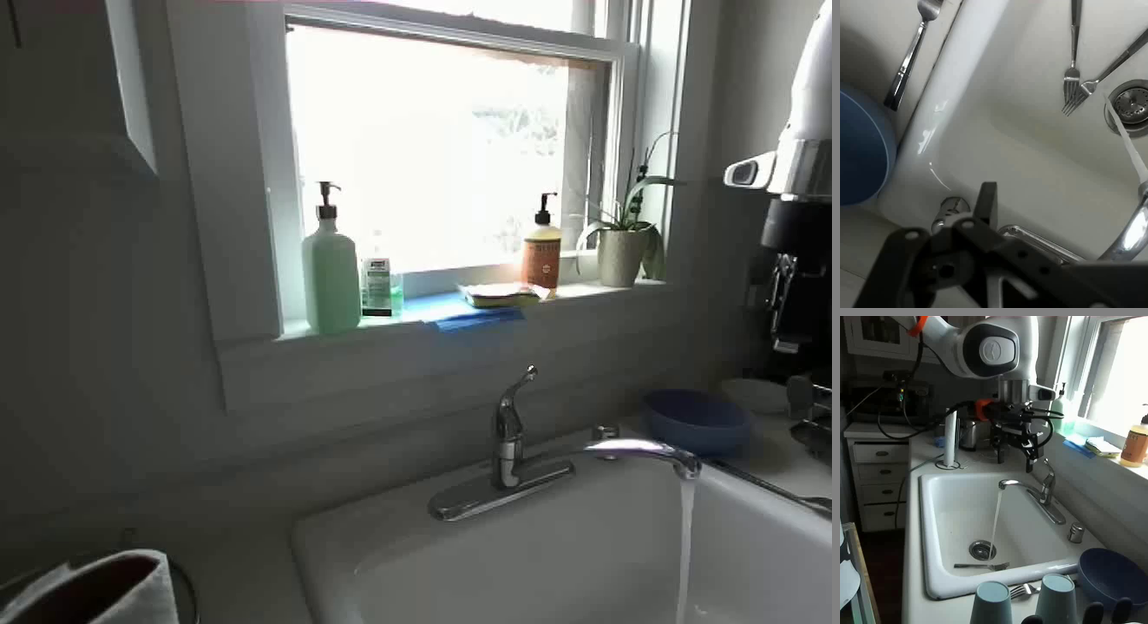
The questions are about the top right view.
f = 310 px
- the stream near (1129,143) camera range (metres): 0.355
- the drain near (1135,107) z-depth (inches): 22.6
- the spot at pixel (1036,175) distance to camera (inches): 23.6
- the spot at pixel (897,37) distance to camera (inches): 15.6
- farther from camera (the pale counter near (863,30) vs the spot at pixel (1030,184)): spot at pixel (1030,184)
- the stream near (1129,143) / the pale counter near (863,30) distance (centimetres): 34.7
